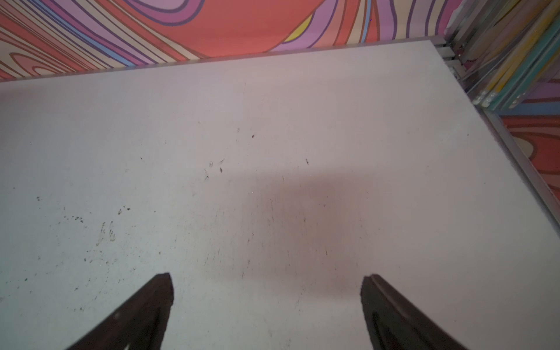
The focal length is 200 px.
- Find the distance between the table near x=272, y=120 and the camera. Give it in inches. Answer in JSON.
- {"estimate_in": 9.8}
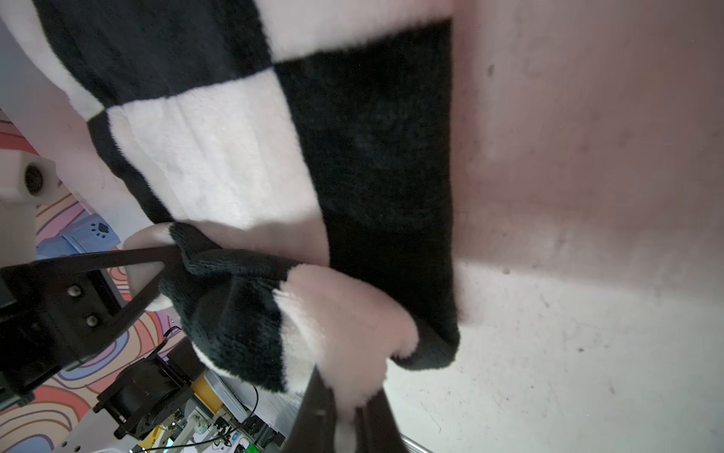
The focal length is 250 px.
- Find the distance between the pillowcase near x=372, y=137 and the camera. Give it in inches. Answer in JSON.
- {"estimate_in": 3.0}
